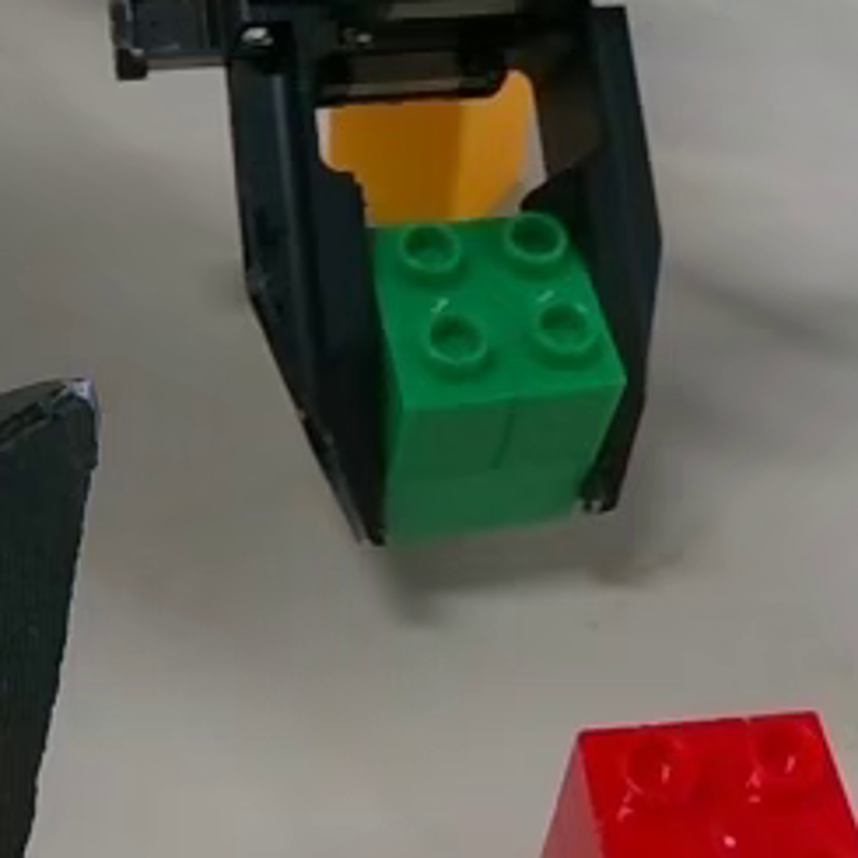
Wider than 8 centimetres? I mean the green cube at (502,386). Answer in JSON.

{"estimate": false}

